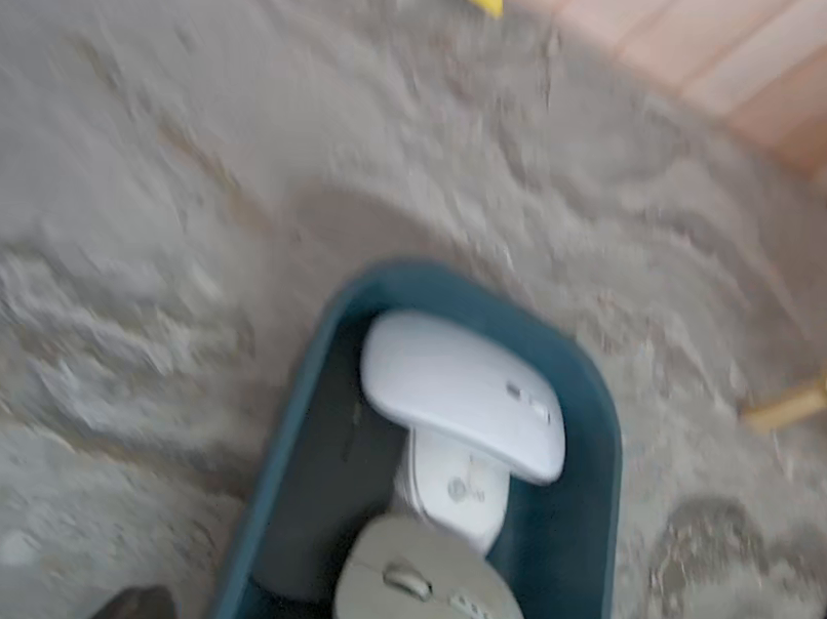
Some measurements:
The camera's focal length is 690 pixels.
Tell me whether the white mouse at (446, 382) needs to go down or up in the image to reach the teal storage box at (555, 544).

down

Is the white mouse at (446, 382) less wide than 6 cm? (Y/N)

Y

